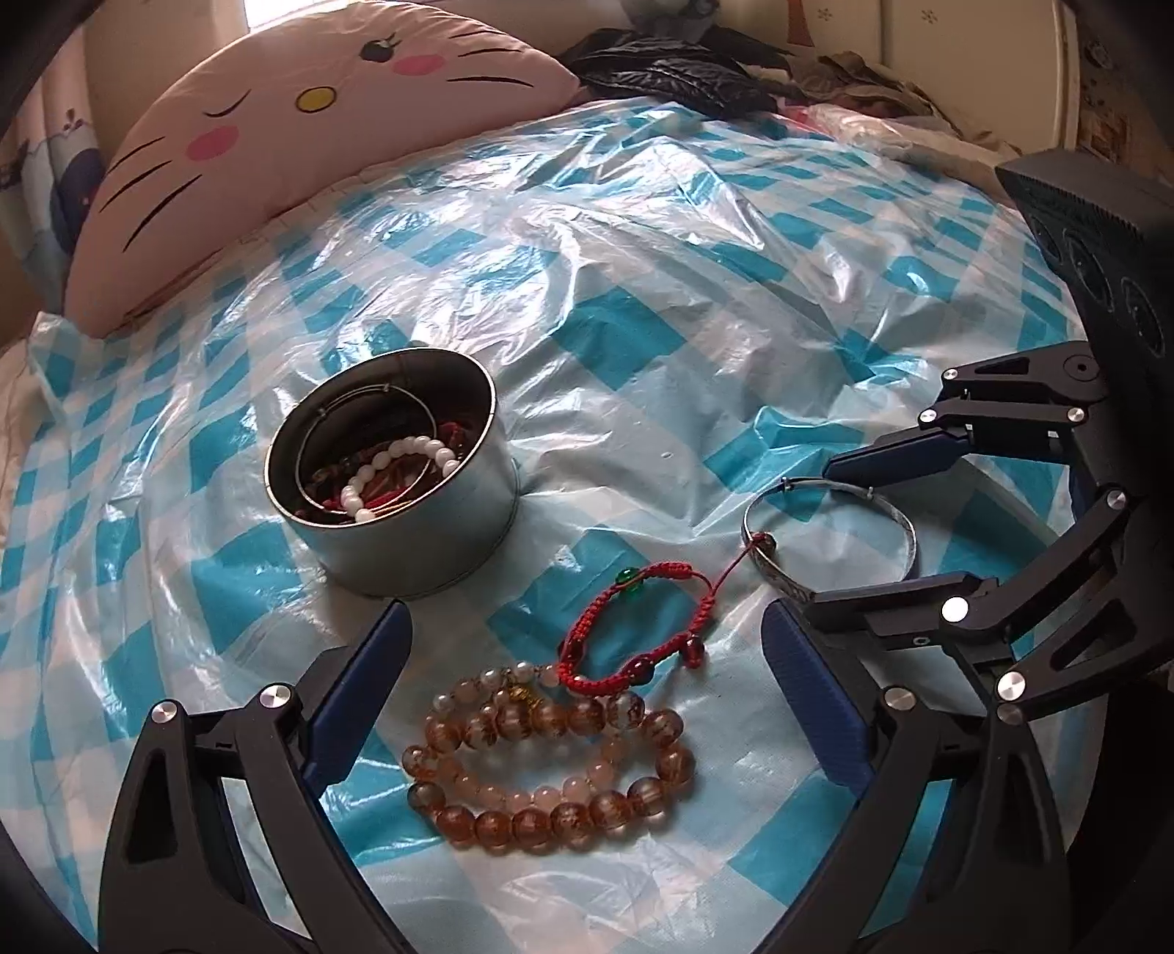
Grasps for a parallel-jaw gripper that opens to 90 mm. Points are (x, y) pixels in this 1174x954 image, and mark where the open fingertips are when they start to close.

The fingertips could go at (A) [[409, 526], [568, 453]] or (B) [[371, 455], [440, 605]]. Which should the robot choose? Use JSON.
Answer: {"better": "B", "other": "slips"}

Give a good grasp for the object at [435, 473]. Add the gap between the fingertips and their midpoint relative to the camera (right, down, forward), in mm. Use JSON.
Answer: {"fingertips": [[393, 470], [515, 389]], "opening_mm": 63, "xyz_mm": [-54, -21, 185]}

